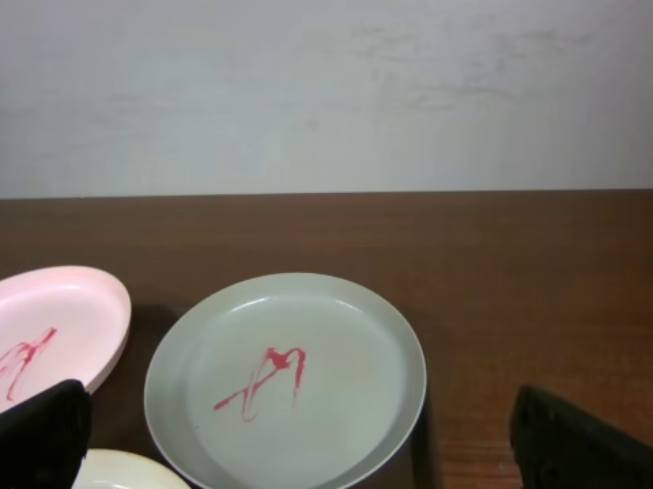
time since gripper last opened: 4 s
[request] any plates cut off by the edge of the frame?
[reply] yes
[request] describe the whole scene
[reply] Three plates, one pink, one pale grey-green and one cream, sit at the left and centre of a dark brown wooden surface. The pink and grey-green ones have red smears on them. A pale wall is behind, and black gripper fingers show at the lower left and right.
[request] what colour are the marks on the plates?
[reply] red
[request] Depth-wise, the spot at pixel (501, 177) or the spot at pixel (331, 435): which comes first? Format: JSON
[reply] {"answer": "spot at pixel (331, 435)"}
[request] Estimate depth: the green plate at (289, 375). (in mm) Format: JSON
[reply] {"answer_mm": 320}
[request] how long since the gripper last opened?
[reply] 4 s
[request] What's the camera's distance to the pink plate at (3, 353)? (in mm) Format: JSON
[reply] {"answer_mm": 341}
